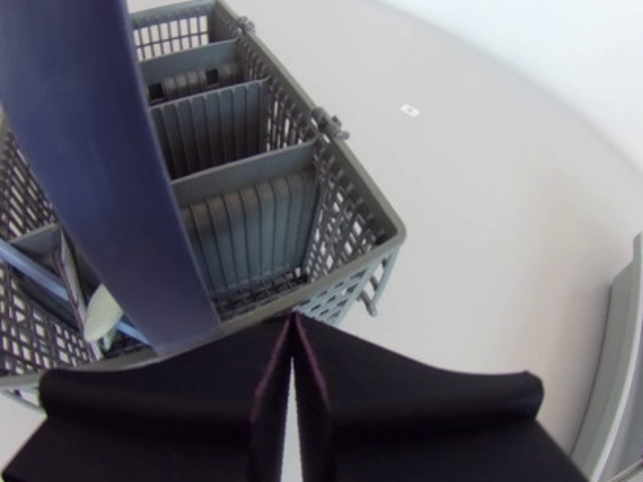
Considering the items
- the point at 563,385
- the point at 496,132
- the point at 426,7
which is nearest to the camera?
the point at 563,385

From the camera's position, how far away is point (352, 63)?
38.3 centimetres

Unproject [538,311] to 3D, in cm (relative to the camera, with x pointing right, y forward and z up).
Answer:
(17.3, 24.3, -5.7)

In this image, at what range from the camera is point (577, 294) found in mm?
257

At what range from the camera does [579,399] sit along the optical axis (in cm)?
20.6

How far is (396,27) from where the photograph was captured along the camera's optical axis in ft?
1.530

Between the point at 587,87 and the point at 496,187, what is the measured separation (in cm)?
32.0

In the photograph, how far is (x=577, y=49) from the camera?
0.372 meters

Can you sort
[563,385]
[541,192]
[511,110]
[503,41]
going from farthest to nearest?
[503,41] > [511,110] > [541,192] > [563,385]

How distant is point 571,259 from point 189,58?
36.8cm

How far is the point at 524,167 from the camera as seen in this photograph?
332mm

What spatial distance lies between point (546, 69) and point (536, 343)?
17.26 inches

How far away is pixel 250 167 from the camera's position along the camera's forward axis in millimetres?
171

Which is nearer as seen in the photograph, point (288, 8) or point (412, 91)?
point (412, 91)

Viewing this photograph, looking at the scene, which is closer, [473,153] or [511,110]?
[473,153]

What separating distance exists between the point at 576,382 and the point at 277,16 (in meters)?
0.553

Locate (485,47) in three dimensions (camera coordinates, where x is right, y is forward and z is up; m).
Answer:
(0.272, 0.476, 0.309)

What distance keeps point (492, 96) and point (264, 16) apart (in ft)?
1.088

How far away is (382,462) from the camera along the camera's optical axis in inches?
1.68

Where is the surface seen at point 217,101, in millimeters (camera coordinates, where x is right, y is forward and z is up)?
(-62, 198, 84)

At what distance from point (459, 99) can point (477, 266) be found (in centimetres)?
22.5

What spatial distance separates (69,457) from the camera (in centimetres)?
3.4

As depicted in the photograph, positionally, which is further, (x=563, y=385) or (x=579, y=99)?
(x=579, y=99)
